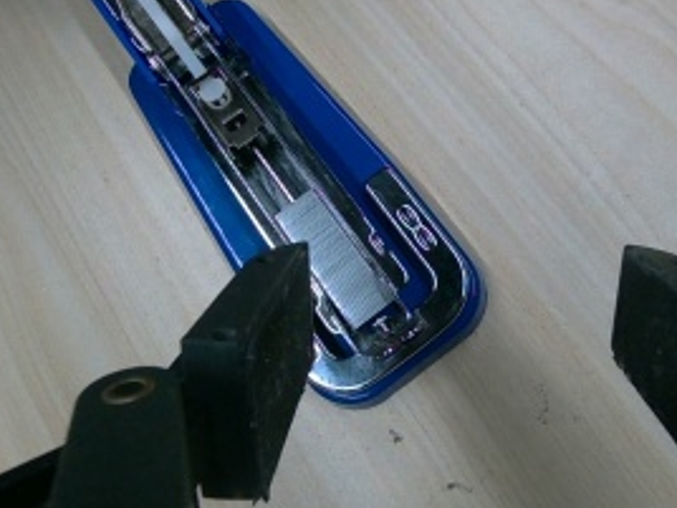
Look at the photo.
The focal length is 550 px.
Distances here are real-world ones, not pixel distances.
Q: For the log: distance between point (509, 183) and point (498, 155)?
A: Roughly 0.01m in a straight line.
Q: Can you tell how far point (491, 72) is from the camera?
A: About 0.17m from the camera.
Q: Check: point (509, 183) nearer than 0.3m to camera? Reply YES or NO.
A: YES
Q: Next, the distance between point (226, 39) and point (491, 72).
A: It's about 0.09m.
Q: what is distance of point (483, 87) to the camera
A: I'd say 0.17m.
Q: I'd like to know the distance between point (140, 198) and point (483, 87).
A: Estimated: 0.12m.
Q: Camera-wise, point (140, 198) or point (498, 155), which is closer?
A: Point (498, 155) is nearer.
